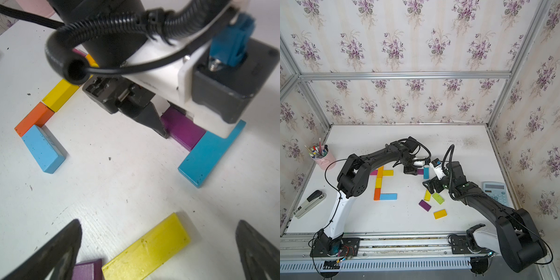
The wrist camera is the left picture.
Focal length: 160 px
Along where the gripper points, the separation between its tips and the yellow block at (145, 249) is 1.2 inches.
